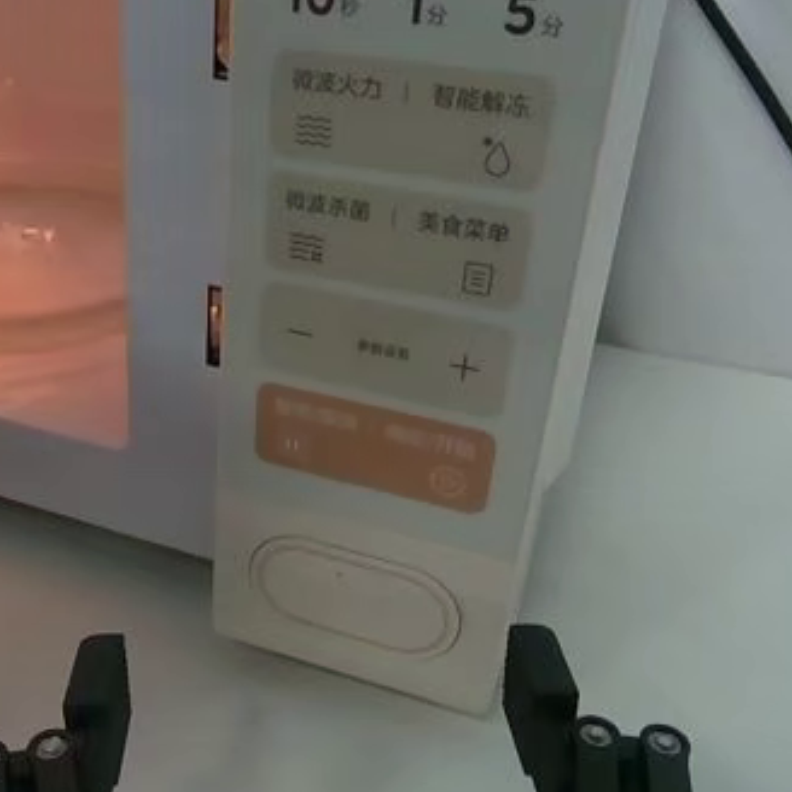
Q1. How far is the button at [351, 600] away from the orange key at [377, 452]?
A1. They're about 4.7 cm apart.

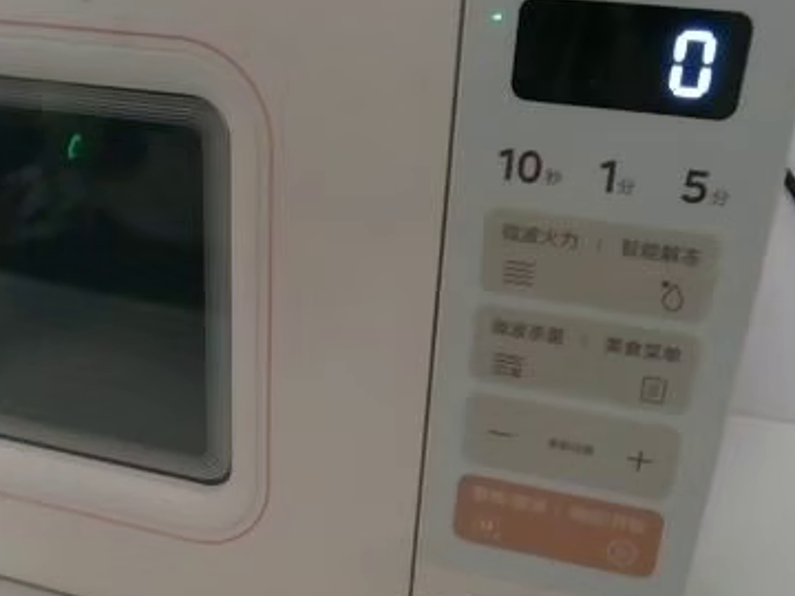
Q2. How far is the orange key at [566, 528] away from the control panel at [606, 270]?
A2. They're about 7.8 cm apart.

